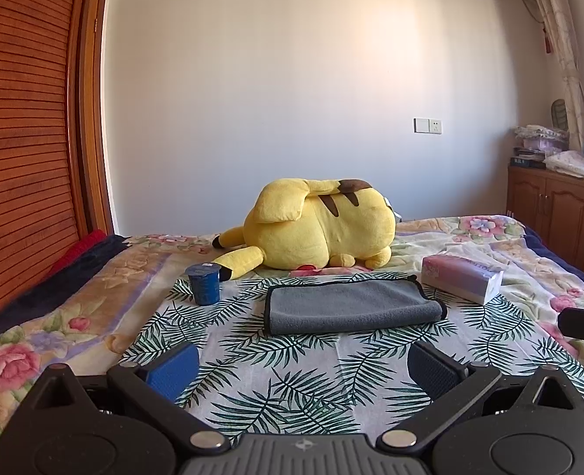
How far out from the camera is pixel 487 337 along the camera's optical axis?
0.42m

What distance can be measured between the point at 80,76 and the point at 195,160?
100.9 centimetres

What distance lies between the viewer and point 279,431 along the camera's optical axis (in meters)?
0.28

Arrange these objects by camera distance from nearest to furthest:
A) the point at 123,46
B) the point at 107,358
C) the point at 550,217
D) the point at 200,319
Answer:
the point at 107,358, the point at 200,319, the point at 550,217, the point at 123,46

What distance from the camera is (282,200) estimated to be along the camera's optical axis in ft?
2.47

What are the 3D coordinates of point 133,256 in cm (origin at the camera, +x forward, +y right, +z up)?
(83.2, -44.2, -4.4)

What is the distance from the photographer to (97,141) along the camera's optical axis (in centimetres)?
161.3

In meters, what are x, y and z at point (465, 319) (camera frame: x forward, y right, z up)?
(0.476, 0.289, -0.132)

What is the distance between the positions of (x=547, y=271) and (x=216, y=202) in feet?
5.31

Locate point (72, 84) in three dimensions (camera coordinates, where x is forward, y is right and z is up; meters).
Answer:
(0.722, -0.650, 0.470)

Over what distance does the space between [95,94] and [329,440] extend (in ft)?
6.88

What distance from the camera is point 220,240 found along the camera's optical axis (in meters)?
0.94

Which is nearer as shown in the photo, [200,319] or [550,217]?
[200,319]

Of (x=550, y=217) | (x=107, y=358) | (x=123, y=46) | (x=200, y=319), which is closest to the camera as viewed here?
(x=107, y=358)

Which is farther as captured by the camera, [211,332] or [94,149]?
[94,149]

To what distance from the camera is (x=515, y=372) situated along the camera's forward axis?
1.079 feet

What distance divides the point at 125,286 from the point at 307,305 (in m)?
0.42

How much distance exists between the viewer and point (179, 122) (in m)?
1.69

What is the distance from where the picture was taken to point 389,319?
47.0cm

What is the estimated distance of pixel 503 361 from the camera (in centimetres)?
35.6

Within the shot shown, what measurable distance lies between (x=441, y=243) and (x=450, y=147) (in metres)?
1.05

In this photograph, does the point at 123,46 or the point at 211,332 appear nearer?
the point at 211,332

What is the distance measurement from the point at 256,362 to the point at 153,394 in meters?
0.35
